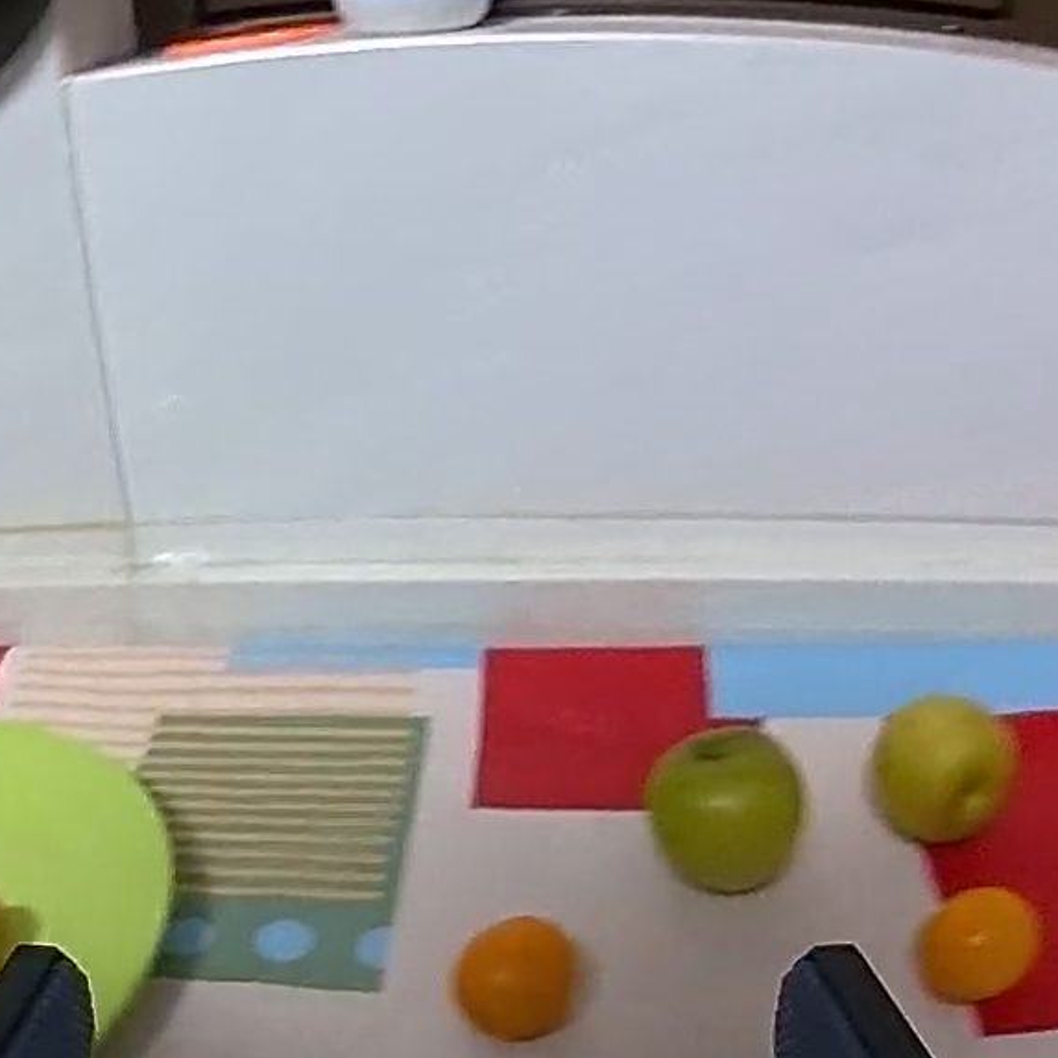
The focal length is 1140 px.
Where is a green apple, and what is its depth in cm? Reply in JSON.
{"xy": [726, 807], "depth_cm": 32.2}
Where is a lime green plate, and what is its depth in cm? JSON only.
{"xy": [84, 837], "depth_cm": 36.2}
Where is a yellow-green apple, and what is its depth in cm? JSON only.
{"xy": [940, 769], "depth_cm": 33.2}
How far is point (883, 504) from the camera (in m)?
0.426
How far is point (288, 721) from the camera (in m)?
0.429
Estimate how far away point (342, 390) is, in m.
0.427
